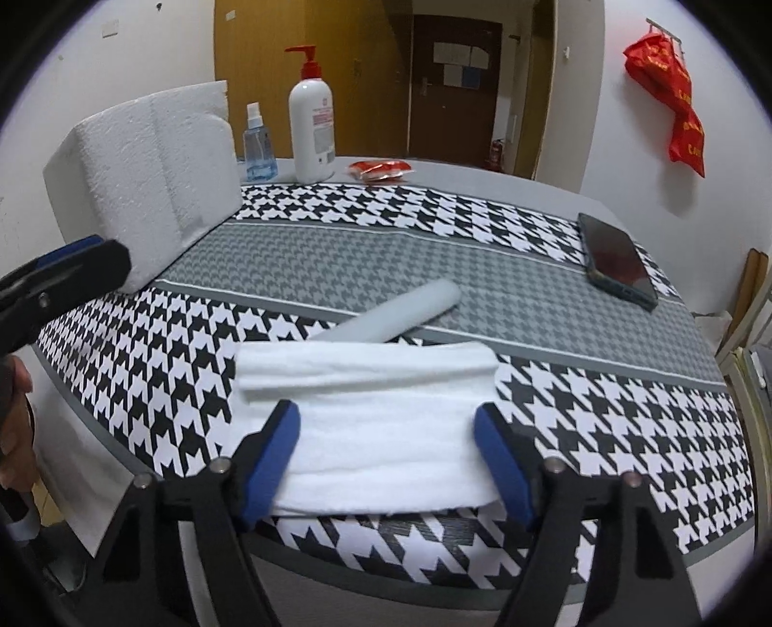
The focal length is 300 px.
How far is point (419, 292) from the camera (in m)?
0.170
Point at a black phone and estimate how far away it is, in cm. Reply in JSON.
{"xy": [615, 264], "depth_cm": 21.0}
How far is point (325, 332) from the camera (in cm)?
14.9
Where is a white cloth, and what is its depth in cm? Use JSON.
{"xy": [387, 442], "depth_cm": 10.9}
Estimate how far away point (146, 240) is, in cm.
18.1
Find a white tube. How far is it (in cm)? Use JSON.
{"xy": [406, 312], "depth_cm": 15.8}
